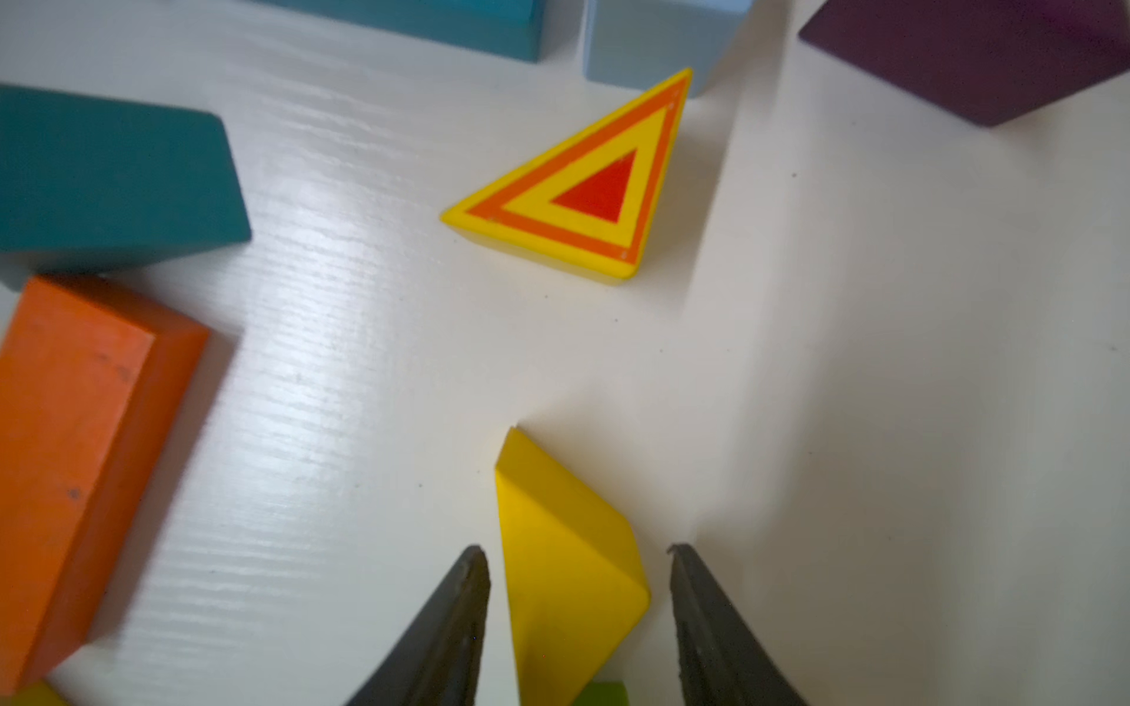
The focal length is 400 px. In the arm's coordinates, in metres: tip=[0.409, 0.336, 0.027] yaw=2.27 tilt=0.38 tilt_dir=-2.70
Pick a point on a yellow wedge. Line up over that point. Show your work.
Yellow wedge: at (551, 507)
Going straight down, the gripper lands at: (576, 571)
Error right in the picture ≈ -0.006 m
Error up in the picture ≈ 0.019 m
Picture right, in the arm's axes = (cos(yaw), sin(yaw)) = (cos(2.27), sin(2.27)) = (-0.644, 0.765)
Picture up, in the arm's axes = (-sin(yaw), cos(yaw)) = (-0.765, -0.644)
Move = error right × picture right + error up × picture up = -0.006 × (-0.644, 0.765) + 0.019 × (-0.765, -0.644) = (-0.011, -0.017) m
Target = tip + move = (0.409, 0.336) + (-0.011, -0.017) = (0.398, 0.319) m
Length of the move = √((-0.011)² + (-0.017)²) = 0.02025 m
Lined up already (within 0.02 m)? 0.02025 ≥ 0.02, so no
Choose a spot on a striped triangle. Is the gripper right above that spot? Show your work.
Striped triangle: at (587, 202)
Going straight down, the gripper lands at: (576, 571)
Error right in the picture ≈ 0.000 m
Error up in the picture ≈ 0.078 m
Picture right, in the arm's axes = (cos(yaw), sin(yaw)) = (cos(2.27), sin(2.27)) = (-0.644, 0.765)
Picture up, in the arm's axes = (-sin(yaw), cos(yaw)) = (-0.765, -0.644)
Move = error right × picture right + error up × picture up = 0.000 × (-0.644, 0.765) + 0.078 × (-0.765, -0.644) = (-0.060, -0.050) m
Target = tip + move = (0.409, 0.336) + (-0.060, -0.050) = (0.349, 0.286) m
Length of the move = √((-0.060)² + (-0.050)²) = 0.078 m
Lined up (within 0.02 m)? 0.078 ≥ 0.02, so no
